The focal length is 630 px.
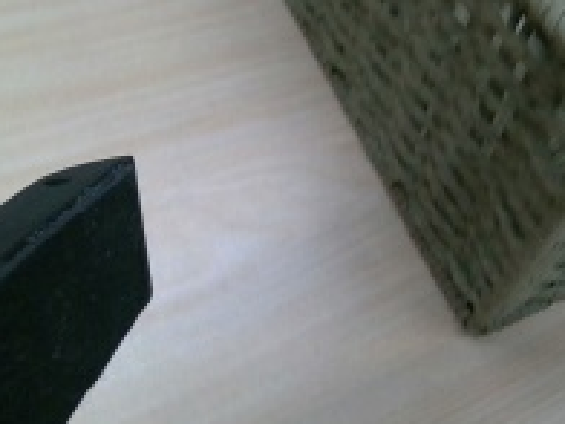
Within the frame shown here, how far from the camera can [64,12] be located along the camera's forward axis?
10.67 inches

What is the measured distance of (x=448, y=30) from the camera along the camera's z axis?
14.8 centimetres

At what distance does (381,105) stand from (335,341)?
0.257ft

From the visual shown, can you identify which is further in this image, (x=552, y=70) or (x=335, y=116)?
(x=335, y=116)

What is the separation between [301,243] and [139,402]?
0.224 ft

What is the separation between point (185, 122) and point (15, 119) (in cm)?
5.9

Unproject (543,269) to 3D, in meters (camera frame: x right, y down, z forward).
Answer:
(0.070, 0.016, 0.159)

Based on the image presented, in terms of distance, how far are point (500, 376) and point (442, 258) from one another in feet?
0.138

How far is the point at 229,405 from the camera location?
19.5 cm

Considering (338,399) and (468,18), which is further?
(338,399)

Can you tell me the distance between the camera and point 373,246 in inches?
8.55

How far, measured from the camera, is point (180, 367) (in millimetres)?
201

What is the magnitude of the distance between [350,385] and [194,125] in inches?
4.38

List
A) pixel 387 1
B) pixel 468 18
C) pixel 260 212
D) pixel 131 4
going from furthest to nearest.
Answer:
pixel 131 4 → pixel 260 212 → pixel 387 1 → pixel 468 18

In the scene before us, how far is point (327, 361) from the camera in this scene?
0.199 metres

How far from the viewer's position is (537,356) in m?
0.197

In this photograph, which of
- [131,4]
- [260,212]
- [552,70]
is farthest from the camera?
[131,4]

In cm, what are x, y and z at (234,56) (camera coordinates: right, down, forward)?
(-1.8, -6.3, 25.9)

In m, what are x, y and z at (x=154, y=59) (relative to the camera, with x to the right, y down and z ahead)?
(-0.049, -0.060, 0.258)

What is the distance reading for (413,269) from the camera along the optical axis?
0.697 ft

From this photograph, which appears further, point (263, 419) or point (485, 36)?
point (263, 419)

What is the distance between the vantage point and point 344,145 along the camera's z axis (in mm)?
237

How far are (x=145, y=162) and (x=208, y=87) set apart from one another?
0.039 m
